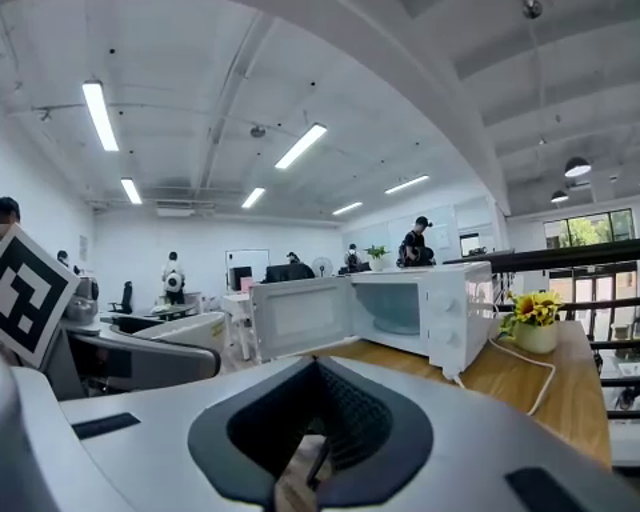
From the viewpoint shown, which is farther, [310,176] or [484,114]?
[310,176]

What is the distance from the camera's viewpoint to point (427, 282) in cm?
45.0

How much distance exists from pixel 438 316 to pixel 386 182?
5204mm

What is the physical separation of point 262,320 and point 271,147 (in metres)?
3.68

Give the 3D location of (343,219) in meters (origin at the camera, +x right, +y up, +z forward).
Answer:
(0.687, 1.083, 5.861)

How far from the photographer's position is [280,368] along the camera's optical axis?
9.1 cm

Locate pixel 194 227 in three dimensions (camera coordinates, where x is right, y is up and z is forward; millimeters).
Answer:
(-3121, 707, 4514)

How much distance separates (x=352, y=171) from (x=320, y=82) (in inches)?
104.35

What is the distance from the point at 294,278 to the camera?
4.349 ft

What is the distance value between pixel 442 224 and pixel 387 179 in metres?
1.80

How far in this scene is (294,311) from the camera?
2.149 feet

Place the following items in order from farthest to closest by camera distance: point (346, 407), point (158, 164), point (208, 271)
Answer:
point (208, 271) > point (158, 164) > point (346, 407)

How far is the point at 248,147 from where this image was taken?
10.948 feet

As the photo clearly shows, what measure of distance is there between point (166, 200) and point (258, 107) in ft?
10.71

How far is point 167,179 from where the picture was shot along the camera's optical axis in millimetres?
3731

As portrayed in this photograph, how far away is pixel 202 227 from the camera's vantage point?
4.58m

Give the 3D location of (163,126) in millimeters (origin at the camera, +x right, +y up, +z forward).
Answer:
(-2397, 1978, 2303)

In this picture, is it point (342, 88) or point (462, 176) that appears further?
point (462, 176)

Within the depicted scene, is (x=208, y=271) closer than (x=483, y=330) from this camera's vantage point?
No

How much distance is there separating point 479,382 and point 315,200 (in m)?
5.73

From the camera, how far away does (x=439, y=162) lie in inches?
164.60

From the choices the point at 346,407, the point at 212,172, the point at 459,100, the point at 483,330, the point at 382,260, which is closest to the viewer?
the point at 346,407

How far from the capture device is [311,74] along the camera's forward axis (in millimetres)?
2019
